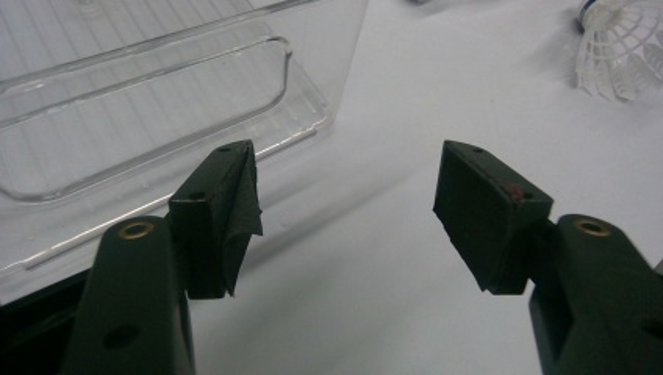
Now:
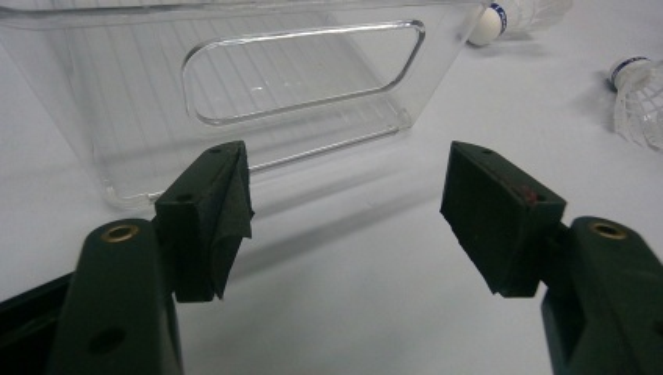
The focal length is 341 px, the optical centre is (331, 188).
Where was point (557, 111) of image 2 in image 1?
[512, 71]
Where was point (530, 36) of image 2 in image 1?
out of view
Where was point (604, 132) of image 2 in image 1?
[566, 88]
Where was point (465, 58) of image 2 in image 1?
[403, 19]
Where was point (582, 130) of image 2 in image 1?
[540, 90]
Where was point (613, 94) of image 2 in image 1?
[579, 38]
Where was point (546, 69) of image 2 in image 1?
[503, 18]
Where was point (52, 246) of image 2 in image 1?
out of view
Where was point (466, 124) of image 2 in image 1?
[401, 107]
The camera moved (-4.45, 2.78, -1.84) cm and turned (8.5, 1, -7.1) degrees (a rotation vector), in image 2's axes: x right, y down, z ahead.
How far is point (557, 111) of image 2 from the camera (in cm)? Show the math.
Match in image 1: (512, 71)
Lens distortion: small
With the camera's turn undone = (512, 71) rotated by (-8.5, -1, 7.1) degrees = (508, 147)
Disparity in x = 508 - 557 = -49 px
Pixels from centre = 508 - 331 = 177 px
Depth = (focal length * move right - pixels from centre * move ahead) / disparity = (341 * (-4.45) - 177 * (-1.84)) / (-49) = (-1517.45 - (-325.68)) / (-49) = -1191.77 / (-49) = 24.3 cm
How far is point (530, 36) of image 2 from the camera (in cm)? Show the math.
Match in image 1: out of view, so can't triangulate
Depth ~ 29.4 cm
